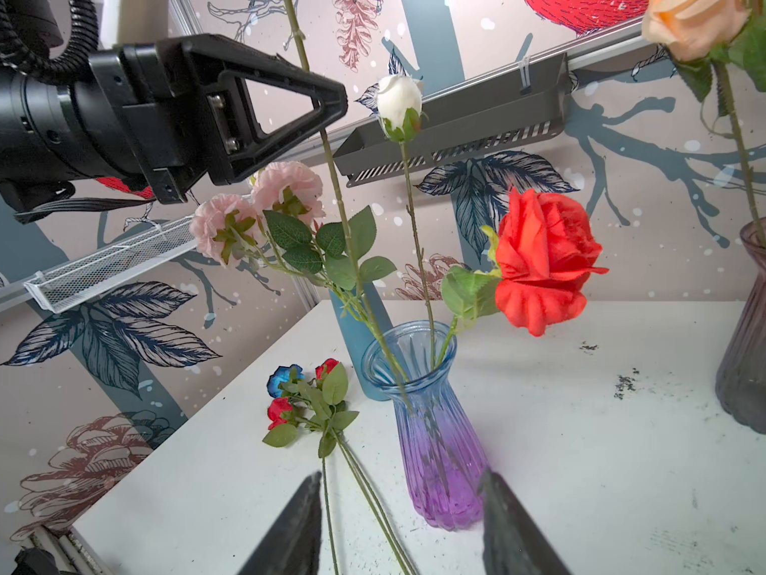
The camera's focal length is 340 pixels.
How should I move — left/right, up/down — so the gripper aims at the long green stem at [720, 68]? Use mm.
232mm to the right and 116mm up
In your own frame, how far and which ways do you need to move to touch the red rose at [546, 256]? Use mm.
85mm to the right, 19mm up and 121mm forward
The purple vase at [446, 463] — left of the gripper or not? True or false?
false
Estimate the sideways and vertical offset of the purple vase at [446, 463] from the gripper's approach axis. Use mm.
49mm to the right and 225mm down
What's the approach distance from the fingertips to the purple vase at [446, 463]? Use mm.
approx. 186mm
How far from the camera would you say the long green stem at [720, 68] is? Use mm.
approx. 243mm
